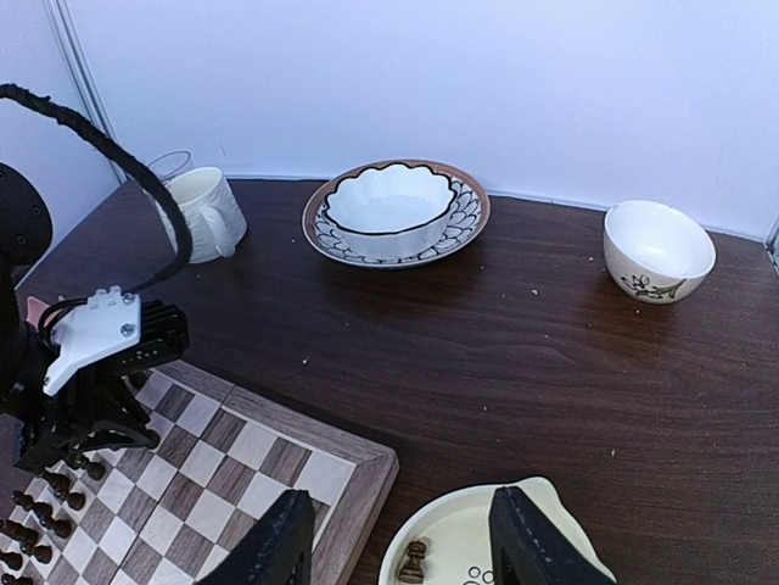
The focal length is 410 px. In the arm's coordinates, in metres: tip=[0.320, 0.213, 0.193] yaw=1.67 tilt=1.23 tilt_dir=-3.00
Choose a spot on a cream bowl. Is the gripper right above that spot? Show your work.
Cream bowl: pixel (661, 255)
Where the gripper would land: (435, 581)
Offset right in the picture: about 0.260 m
Offset up in the picture: about 0.265 m
Picture right, in the arm's axes = (cos(yaw), sin(yaw)) = (cos(1.67), sin(1.67)) = (-0.099, 0.995)
Picture up, in the arm's axes = (-sin(yaw), cos(yaw)) = (-0.995, -0.099)
Move = offset right * picture right + offset up * picture up = 0.260 * (-0.099, 0.995) + 0.265 * (-0.995, -0.099) = (-0.289, 0.232) m
Goal = tip + move = (0.320, 0.213) + (-0.289, 0.232) = (0.031, 0.445) m
Length of the move = sqrt((-0.289)^2 + 0.232^2) = 0.371 m
Lined up (within 0.02 m)? 0.371 >= 0.02, so no
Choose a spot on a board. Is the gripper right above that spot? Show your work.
Board: pixel (168, 511)
Where the gripper would land: (435, 581)
Offset right in the picture: about -0.186 m
Offset up in the picture: about 0.034 m
Picture right, in the arm's axes = (cos(yaw), sin(yaw)) = (cos(1.67), sin(1.67)) = (-0.099, 0.995)
Picture up, in the arm's axes = (-sin(yaw), cos(yaw)) = (-0.995, -0.099)
Move = offset right * picture right + offset up * picture up = -0.186 * (-0.099, 0.995) + 0.034 * (-0.995, -0.099) = (-0.015, -0.188) m
Goal = tip + move = (0.320, 0.213) + (-0.015, -0.188) = (0.305, 0.025) m
Length of the move = sqrt((-0.015)^2 + (-0.188)^2) = 0.189 m
Lined up (within 0.02 m)? 0.189 >= 0.02, so no
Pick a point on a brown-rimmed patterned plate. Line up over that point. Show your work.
Brown-rimmed patterned plate: pixel (469, 218)
Where the gripper would land: (435, 581)
Offset right in the picture: about 0.059 m
Offset up in the picture: about 0.329 m
Picture right, in the arm's axes = (cos(yaw), sin(yaw)) = (cos(1.67), sin(1.67)) = (-0.099, 0.995)
Picture up, in the arm's axes = (-sin(yaw), cos(yaw)) = (-0.995, -0.099)
Move = offset right * picture right + offset up * picture up = 0.059 * (-0.099, 0.995) + 0.329 * (-0.995, -0.099) = (-0.333, 0.026) m
Goal = tip + move = (0.320, 0.213) + (-0.333, 0.026) = (-0.013, 0.239) m
Length of the move = sqrt((-0.333)^2 + 0.026^2) = 0.334 m
Lined up to begin with (within 0.02 m)? 0.334 >= 0.02, so no
